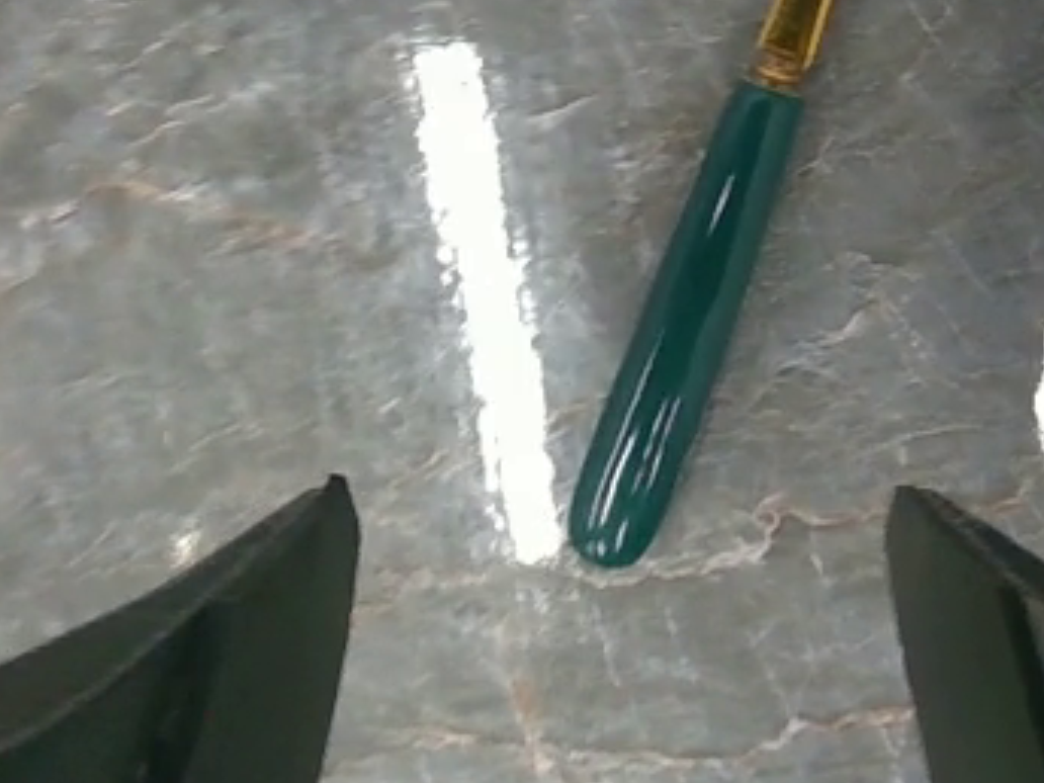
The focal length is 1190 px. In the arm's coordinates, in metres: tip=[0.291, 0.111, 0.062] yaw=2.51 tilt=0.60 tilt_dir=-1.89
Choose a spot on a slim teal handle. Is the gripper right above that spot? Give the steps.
Slim teal handle: pixel (650, 420)
Spot straight below the gripper: (677, 404)
Offset right in the picture ≈ -0.004 m
Offset up in the picture ≈ -0.003 m
Picture right, in the arm's axes = (cos(yaw), sin(yaw)) = (cos(2.51), sin(2.51)) = (-0.807, 0.590)
Picture up, in the arm's axes = (-sin(yaw), cos(yaw)) = (-0.590, -0.807)
Move = offset right × picture right + offset up × picture up = -0.004 × (-0.807, 0.590) + (-0.003) × (-0.590, -0.807) = (0.005, 0.000) m
New position = tip + move = (0.291, 0.111) + (0.005, 0.000) = (0.296, 0.111) m
Distance to move = √(0.005² + 0.000²) = 0.005 m
Lined up (within 0.02 m)? 0.005 < 0.02, so yes
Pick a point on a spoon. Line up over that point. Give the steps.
Spoon: pixel (690, 338)
Spot straight below the gripper: (677, 404)
Offset right in the picture ≈ 0.003 m
Offset up in the picture ≈ 0.012 m
Picture right, in the arm's axes = (cos(yaw), sin(yaw)) = (cos(2.51), sin(2.51)) = (-0.807, 0.590)
Picture up, in the arm's axes = (-sin(yaw), cos(yaw)) = (-0.590, -0.807)
Move = offset right × picture right + offset up × picture up = 0.003 × (-0.807, 0.590) + 0.012 × (-0.590, -0.807) = (-0.010, -0.008) m
New position = tip + move = (0.291, 0.111) + (-0.010, -0.008) = (0.281, 0.103) m
Distance to move = √((-0.010)² + (-0.008)²) = 0.013 m
Lined up before the move (within 0.02 m)? 0.013 < 0.02, so yes
